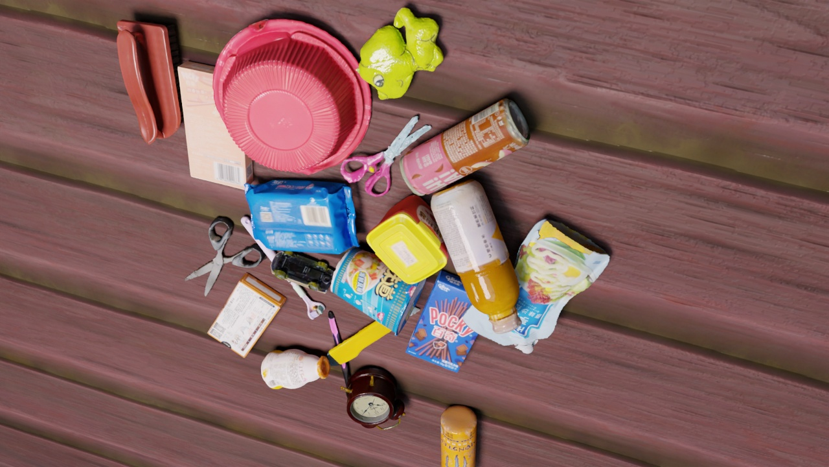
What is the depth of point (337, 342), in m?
0.958
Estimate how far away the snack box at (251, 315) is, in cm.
95.6
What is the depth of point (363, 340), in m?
0.905
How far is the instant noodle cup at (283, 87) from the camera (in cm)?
69.2
